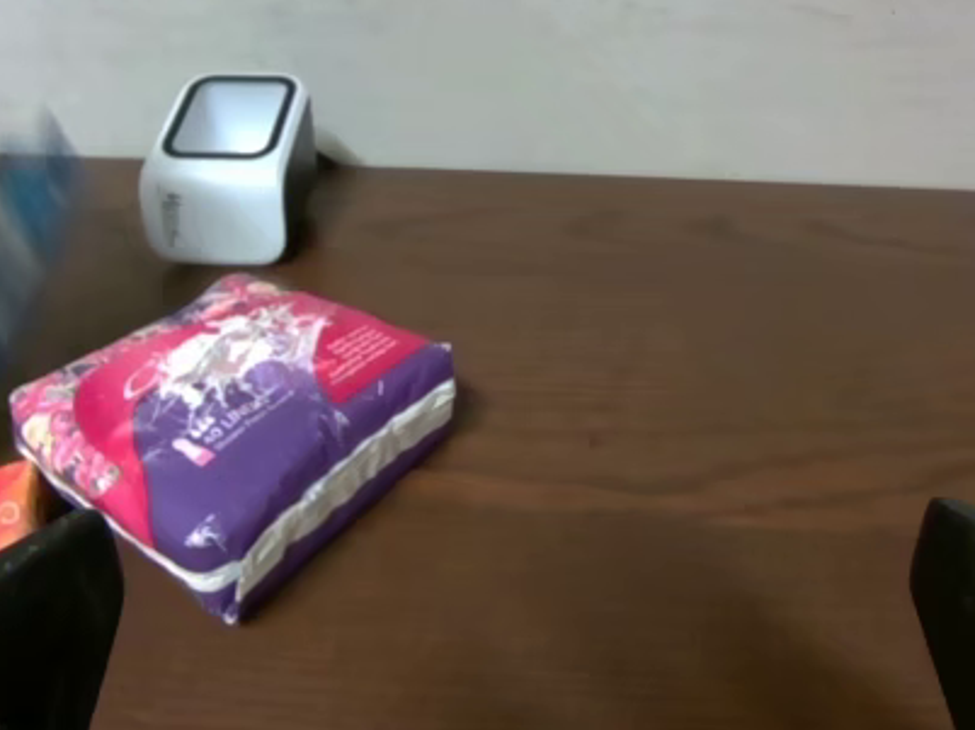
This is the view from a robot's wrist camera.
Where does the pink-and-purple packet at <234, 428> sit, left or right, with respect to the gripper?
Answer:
left
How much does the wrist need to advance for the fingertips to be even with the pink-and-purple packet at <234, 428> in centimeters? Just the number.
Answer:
15.4
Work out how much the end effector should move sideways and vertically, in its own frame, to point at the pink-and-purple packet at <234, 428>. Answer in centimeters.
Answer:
left 9.4, down 8.4
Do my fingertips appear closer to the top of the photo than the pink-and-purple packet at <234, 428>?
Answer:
no
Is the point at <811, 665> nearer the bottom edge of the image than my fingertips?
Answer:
yes
